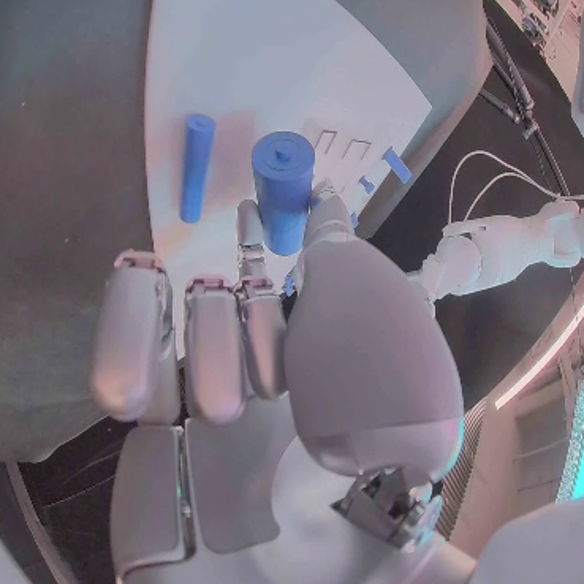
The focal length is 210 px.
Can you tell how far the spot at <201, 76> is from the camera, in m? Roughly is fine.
0.07 m.

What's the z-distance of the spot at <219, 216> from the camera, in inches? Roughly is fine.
6 in.

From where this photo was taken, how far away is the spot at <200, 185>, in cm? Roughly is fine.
10 cm.

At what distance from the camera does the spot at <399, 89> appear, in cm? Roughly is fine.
16 cm.

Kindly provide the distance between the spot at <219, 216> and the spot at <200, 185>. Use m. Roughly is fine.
0.05 m.

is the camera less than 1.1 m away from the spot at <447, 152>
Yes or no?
Yes.

